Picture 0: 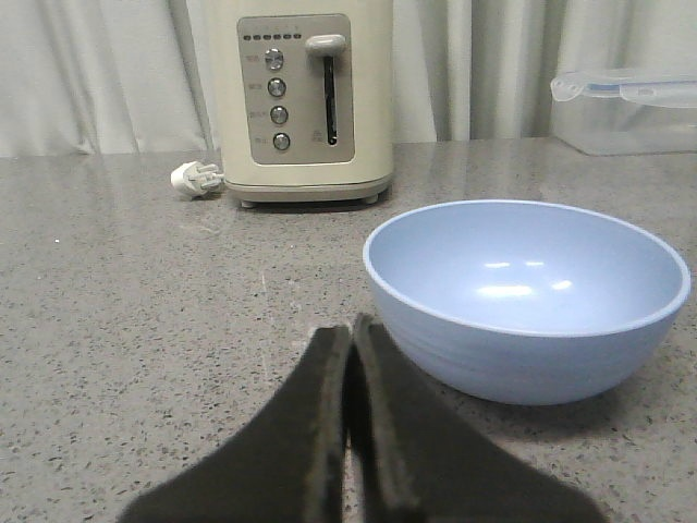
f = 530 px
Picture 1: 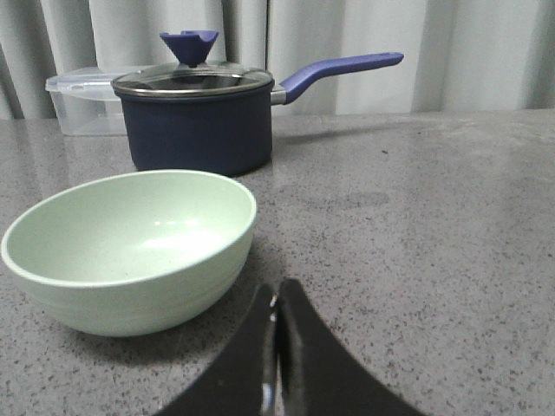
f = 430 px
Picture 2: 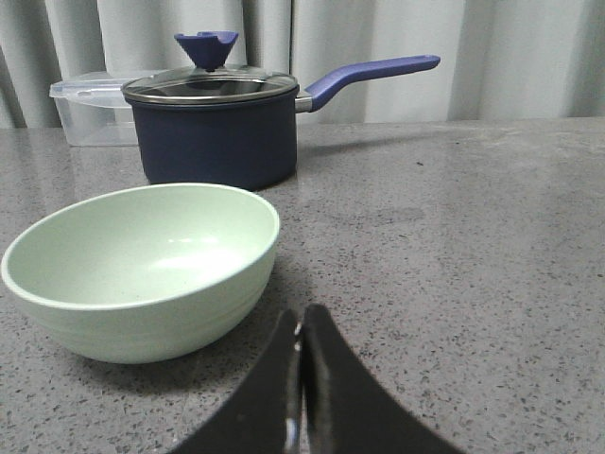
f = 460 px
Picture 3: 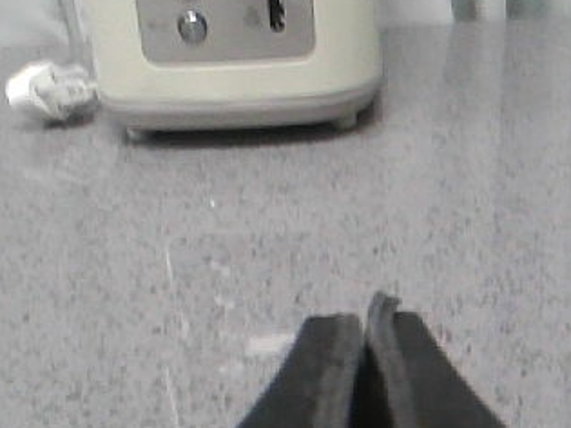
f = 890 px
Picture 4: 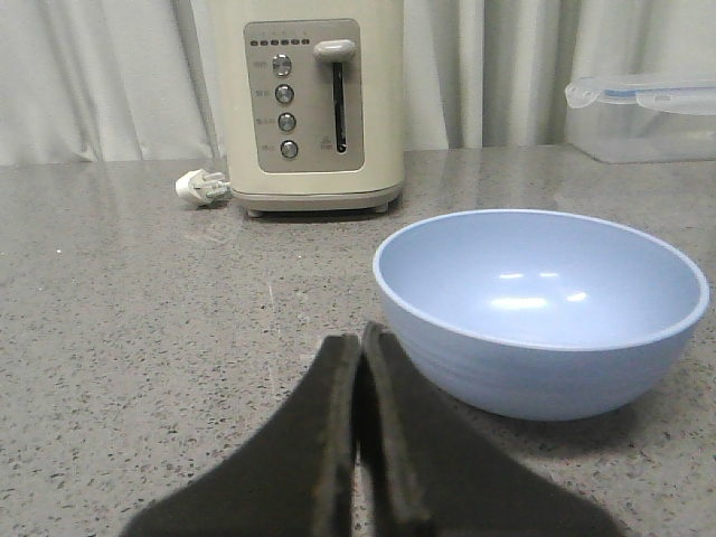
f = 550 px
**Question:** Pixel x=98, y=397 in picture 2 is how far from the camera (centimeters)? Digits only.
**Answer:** 21.3

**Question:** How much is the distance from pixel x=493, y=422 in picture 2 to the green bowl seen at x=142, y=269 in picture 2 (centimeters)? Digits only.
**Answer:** 21.3

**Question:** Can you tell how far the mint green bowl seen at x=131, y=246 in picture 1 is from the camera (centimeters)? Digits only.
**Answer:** 29.7

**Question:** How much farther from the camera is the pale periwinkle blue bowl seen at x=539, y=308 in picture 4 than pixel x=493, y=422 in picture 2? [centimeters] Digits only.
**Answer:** 9.8

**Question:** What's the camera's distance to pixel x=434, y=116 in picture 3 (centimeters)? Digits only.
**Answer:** 47.8

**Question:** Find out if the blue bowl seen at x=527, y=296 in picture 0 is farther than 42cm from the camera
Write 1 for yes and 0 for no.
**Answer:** 0

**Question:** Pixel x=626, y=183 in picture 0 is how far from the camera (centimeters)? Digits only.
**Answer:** 49.5

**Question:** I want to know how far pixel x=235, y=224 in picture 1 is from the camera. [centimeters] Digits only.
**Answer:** 27.8

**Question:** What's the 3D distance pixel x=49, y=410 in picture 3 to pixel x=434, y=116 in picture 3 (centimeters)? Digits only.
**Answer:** 27.9

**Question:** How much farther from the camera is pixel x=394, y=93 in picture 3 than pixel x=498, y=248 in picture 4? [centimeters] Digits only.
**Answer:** 22.0

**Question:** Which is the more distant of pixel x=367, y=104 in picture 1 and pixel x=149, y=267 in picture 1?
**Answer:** pixel x=367, y=104 in picture 1

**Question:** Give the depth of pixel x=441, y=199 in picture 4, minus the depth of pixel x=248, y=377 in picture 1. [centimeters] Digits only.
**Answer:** 42.7

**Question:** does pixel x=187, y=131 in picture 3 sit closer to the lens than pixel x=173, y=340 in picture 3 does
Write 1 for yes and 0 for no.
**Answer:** 0

